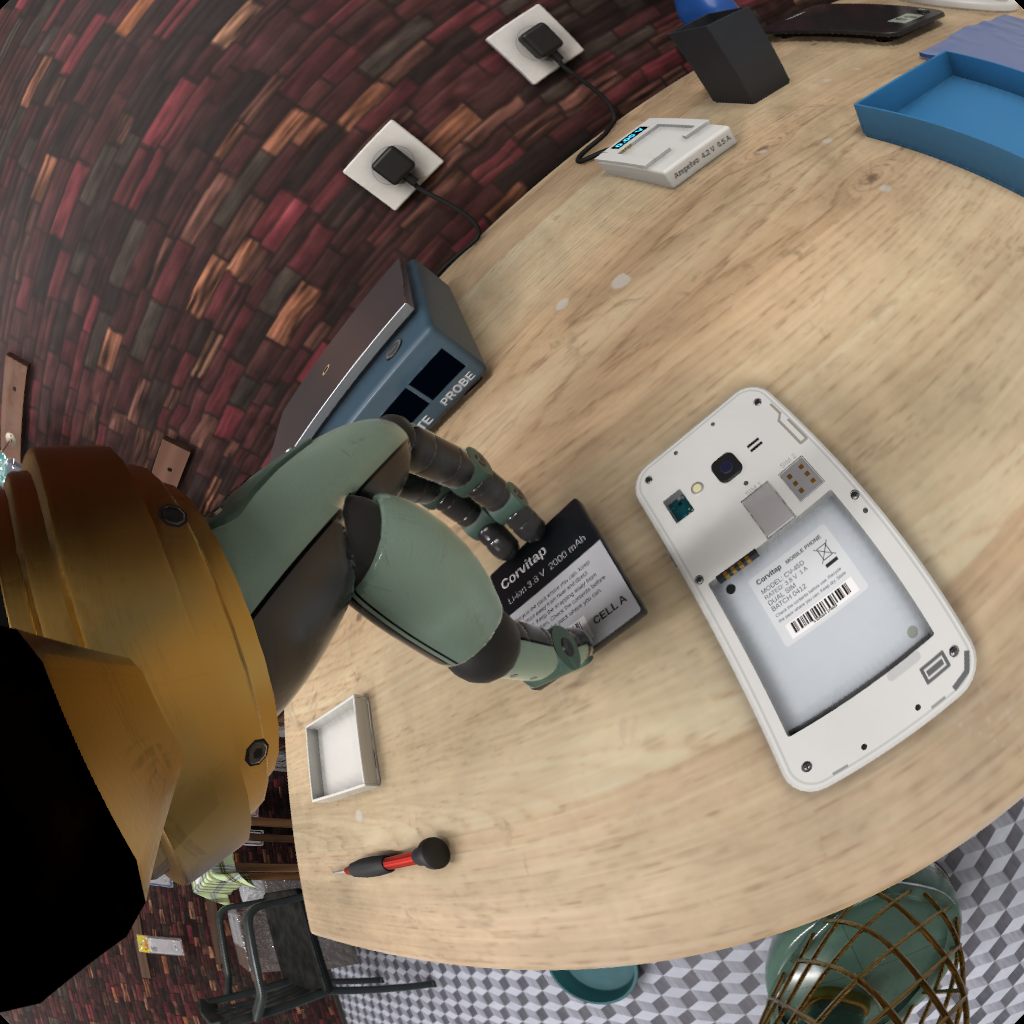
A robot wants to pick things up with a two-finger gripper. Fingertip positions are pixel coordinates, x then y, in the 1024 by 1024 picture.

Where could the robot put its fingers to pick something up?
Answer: [[686, 640], [891, 483]]

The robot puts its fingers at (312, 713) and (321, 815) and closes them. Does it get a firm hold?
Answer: No

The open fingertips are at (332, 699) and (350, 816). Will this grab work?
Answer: Yes

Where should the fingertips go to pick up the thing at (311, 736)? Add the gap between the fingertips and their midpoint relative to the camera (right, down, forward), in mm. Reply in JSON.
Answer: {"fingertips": [[337, 699], [350, 812]], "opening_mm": 82, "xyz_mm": [-114, 162, 244]}

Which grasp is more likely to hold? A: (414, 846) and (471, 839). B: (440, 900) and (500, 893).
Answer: A

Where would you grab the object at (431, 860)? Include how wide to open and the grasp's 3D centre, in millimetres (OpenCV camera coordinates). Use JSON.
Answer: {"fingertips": [[432, 823], [451, 879]], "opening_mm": 31, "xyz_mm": [-34, 163, 162]}

